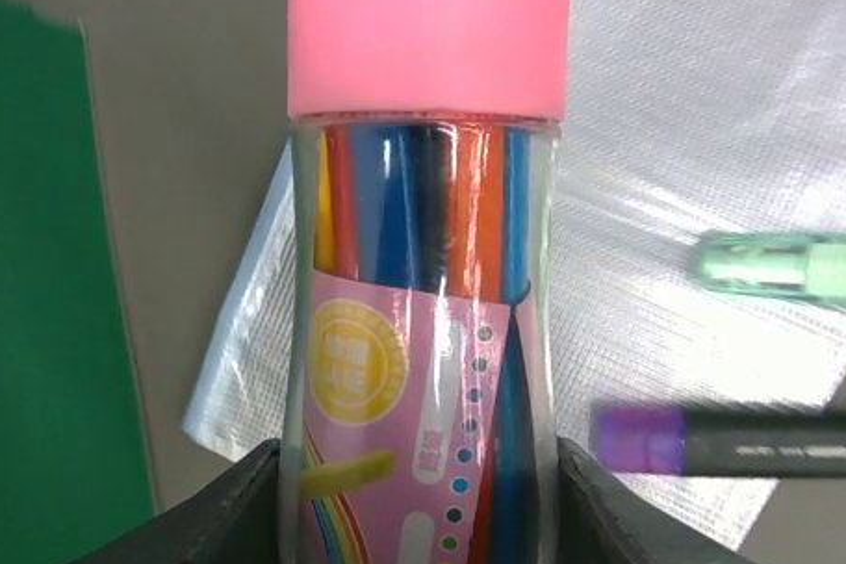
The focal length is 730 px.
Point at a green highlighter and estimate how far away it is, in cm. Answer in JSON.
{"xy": [826, 269], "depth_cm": 25.8}
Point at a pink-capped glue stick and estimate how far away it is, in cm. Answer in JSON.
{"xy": [423, 346], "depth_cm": 10.2}
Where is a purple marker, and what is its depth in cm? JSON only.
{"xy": [739, 444], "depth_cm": 27.4}
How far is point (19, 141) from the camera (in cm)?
29.7
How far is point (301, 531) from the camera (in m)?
0.116
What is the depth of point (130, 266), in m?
0.344
